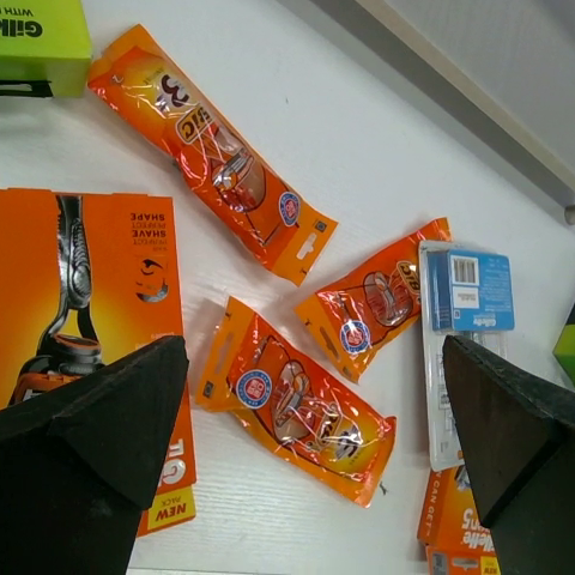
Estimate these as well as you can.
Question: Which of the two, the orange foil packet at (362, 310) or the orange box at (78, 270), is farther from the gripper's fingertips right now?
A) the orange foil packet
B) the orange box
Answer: A)

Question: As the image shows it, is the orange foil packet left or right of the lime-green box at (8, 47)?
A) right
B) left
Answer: A)

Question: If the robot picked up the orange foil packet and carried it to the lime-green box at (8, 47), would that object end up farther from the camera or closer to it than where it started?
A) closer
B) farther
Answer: A)

